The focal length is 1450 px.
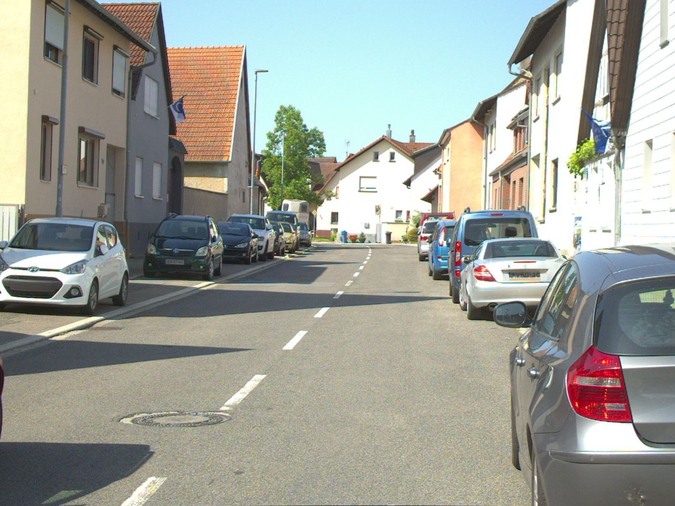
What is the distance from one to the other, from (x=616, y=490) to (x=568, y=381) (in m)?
0.46

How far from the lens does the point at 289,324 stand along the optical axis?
867 inches

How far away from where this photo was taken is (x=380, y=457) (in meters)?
9.65

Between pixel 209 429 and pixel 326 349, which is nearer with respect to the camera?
pixel 209 429

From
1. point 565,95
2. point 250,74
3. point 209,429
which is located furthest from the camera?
point 250,74

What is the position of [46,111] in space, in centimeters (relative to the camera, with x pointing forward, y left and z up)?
(3425, 688, 332)

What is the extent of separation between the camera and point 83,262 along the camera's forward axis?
22.8m

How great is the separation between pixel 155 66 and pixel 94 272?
2453 centimetres

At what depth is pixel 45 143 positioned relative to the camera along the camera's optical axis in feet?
113

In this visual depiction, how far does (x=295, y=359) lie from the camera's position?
16.5m

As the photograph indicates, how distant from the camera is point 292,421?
1129cm

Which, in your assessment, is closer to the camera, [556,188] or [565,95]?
[565,95]

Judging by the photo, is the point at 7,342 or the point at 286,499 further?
the point at 7,342

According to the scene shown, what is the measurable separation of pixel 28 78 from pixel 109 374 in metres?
20.5

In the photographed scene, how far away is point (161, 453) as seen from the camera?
9725 millimetres

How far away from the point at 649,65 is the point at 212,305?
889 centimetres

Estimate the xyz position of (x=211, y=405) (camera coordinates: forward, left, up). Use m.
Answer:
(12.26, 1.06, -1.29)

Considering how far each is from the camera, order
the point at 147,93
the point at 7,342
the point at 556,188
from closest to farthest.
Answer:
the point at 7,342 → the point at 556,188 → the point at 147,93

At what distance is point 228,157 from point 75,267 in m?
53.2

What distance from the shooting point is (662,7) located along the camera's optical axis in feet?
79.1

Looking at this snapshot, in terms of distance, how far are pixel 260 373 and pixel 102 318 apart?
7.98 m

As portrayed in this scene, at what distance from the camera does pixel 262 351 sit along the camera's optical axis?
694 inches

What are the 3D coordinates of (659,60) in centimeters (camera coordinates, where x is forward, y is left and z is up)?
(2435, -545, 323)
